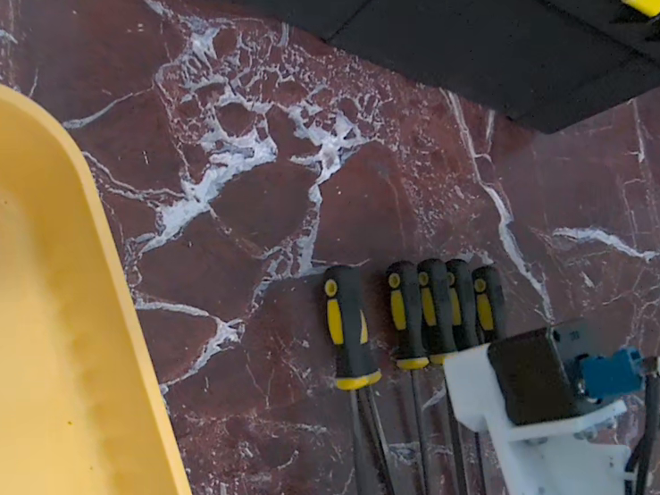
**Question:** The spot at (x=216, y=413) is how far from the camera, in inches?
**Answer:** Around 12.1 in.

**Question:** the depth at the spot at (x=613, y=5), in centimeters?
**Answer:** Around 38.3 cm.

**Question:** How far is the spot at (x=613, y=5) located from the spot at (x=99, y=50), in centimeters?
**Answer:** Around 27.0 cm.

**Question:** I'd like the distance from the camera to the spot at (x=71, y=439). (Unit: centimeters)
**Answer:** Around 25.1 cm.

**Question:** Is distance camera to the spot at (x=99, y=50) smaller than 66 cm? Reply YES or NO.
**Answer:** YES.

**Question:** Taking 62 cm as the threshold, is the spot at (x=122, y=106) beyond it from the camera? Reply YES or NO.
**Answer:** NO.

